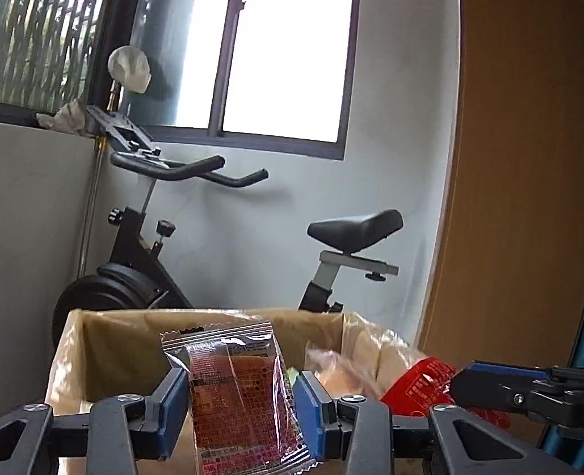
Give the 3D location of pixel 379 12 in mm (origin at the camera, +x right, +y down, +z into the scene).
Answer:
(312, -763, 1281)

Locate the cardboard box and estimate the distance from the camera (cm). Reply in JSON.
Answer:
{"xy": [112, 342], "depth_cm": 36.7}

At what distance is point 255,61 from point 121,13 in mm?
679

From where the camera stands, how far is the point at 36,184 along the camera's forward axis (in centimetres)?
120.7

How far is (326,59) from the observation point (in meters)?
1.456

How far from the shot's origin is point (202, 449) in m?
0.124

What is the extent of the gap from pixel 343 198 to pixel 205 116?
0.645 meters

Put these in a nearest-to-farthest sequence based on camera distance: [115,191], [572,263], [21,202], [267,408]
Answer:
[267,408] < [572,263] < [21,202] < [115,191]

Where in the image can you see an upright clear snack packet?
(241,407)

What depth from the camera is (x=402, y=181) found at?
4.186 ft

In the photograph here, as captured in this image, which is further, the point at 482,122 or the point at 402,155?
the point at 402,155

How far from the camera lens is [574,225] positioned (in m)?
0.644

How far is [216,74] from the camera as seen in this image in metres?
1.530

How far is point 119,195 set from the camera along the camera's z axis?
1.470 meters

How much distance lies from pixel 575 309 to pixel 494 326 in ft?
0.557

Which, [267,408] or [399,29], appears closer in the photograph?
[267,408]

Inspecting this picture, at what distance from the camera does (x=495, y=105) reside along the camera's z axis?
66.5 cm

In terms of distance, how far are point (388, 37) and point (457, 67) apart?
68.5 centimetres

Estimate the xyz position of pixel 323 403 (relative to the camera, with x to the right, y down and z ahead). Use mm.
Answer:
(10, 45, 112)
